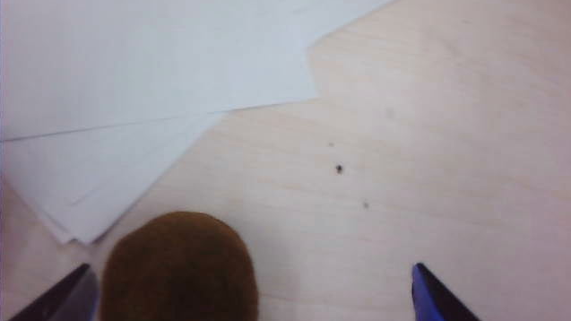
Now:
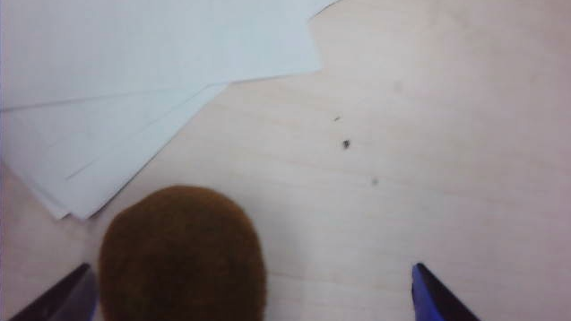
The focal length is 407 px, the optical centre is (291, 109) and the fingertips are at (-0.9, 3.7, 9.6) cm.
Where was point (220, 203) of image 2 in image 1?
[217, 228]
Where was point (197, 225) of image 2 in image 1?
[194, 249]
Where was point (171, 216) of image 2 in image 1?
[170, 241]
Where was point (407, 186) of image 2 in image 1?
[399, 208]
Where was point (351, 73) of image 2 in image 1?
[345, 100]
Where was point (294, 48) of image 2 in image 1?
[291, 77]
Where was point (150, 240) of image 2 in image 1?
[149, 264]
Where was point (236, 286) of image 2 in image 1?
[229, 307]
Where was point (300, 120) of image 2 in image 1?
[295, 146]
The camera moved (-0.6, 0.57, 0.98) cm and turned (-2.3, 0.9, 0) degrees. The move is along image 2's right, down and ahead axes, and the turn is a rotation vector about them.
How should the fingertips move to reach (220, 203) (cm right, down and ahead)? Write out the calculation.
Same point in image 1: (217, 228)
Lens distortion: small
Without the rotation = (217, 228) rotated by (2.3, -0.9, 0) degrees = (211, 211)
Disparity in x = 211 - 220 = -9 px, too small to triangulate
Estimated depth ≈ 14.4 cm
Right of the camera = (x - centre x) * depth / focal length = (220 - 291) * 14.4 / 407 = -2.5 cm
Down from the camera = (y - centre y) * depth / focal length = (203 - 109) * 14.4 / 407 = 3.3 cm
Offset = (right, down, depth) - fingertips = (-2.5, 3.3, 14.4) - (-0.9, 3.7, 9.6) = (-1.6, -0.4, 4.8) cm
If I closed now, would that point be between the fingertips? no
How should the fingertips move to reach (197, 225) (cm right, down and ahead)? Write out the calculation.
Same point in image 1: (194, 249)
Lens distortion: small
Without the rotation = (194, 249) rotated by (2.3, -0.9, 0) degrees = (189, 231)
Disparity in x = 189 - 197 = -8 px, too small to triangulate
Estimated depth ≈ 13.7 cm
Right of the camera = (x - centre x) * depth / focal length = (197 - 291) * 13.7 / 407 = -3.2 cm
Down from the camera = (y - centre y) * depth / focal length = (225 - 109) * 13.7 / 407 = 3.9 cm
Offset = (right, down, depth) - fingertips = (-3.2, 3.9, 13.7) - (-0.9, 3.7, 9.6) = (-2.3, 0.2, 4.1) cm
If I closed now, would that point be between the fingertips? no
